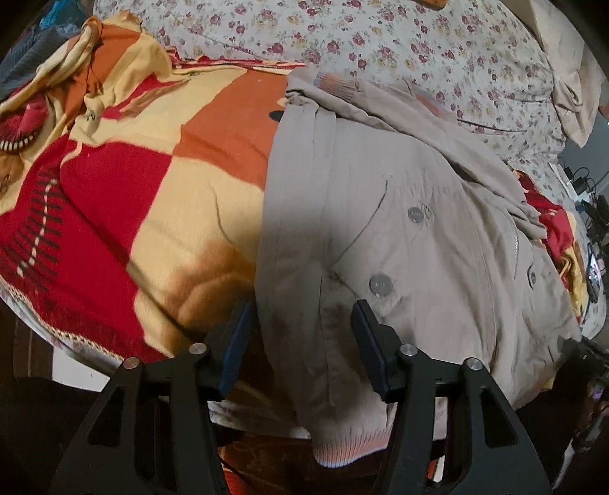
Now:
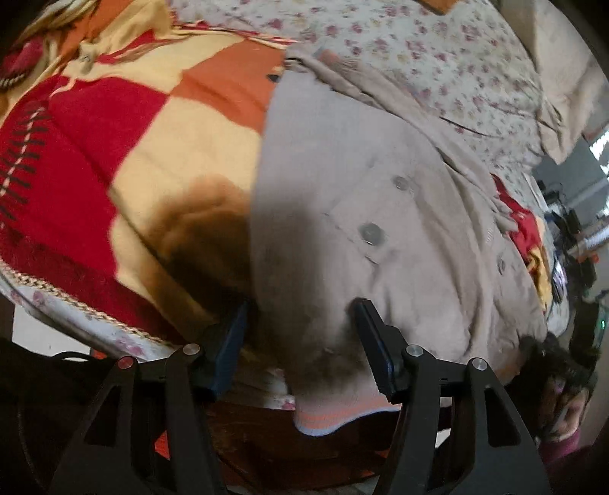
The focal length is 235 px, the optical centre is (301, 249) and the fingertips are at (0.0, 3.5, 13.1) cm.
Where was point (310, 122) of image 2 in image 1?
[314, 165]
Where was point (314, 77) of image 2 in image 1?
[317, 108]
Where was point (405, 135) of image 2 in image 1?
[419, 157]
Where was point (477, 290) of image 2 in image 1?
[498, 326]
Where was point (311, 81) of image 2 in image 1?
[314, 113]
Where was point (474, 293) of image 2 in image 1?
[496, 329]
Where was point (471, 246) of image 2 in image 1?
[492, 278]
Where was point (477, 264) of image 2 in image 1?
[500, 295]
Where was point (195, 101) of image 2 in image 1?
[196, 160]
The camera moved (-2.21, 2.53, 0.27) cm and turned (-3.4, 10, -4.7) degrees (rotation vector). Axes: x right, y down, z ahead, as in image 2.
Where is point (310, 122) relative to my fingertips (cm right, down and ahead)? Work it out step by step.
In image 1: (314, 165)
Lens distortion: significant, but it mostly cancels in the depth
Corrected for the turn = (314, 165) rotated by (3.4, -10, 4.7) degrees = (280, 148)
Disparity in x = 280 - 310 = -30 px
Pixels from centre = 280 - 301 = -21 px
Depth = (focal length * move right - pixels from centre * move ahead) / disparity = (235 * (-2.21) - (-21) * 0.27) / (-30) = (-519.35 - (-5.67)) / (-30) = -513.68 / (-30) = 17.1 cm
Right of the camera ≈ 0.7 cm
Down from the camera ≈ -10.3 cm
From the fingertips = (right, down, depth) - fingertips = (0.7, -10.3, 17.1) - (0.0, 3.5, 13.1) = (0.7, -13.8, 4.0) cm
Between the fingers? no
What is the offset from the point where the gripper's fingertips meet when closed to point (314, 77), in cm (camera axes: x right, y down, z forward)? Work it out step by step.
In image 1: (317, 108)
Lens distortion: significant, but it mostly cancels in the depth
Corrected for the turn = (317, 108) rotated by (3.4, -10, 4.7) degrees = (288, 89)
Disparity in x = 288 - 314 = -26 px
Pixels from centre = 288 - 301 = -13 px
Depth = (focal length * move right - pixels from centre * move ahead) / disparity = (235 * (-2.21) - (-13) * 0.27) / (-26) = (-519.35 - (-3.51)) / (-26) = -515.84 / (-26) = 19.8 cm
Right of the camera ≈ 1.3 cm
Down from the camera ≈ -18.0 cm
From the fingertips = (right, down, depth) - fingertips = (1.3, -18.0, 19.8) - (0.0, 3.5, 13.1) = (1.3, -21.5, 6.7) cm
Between the fingers? no
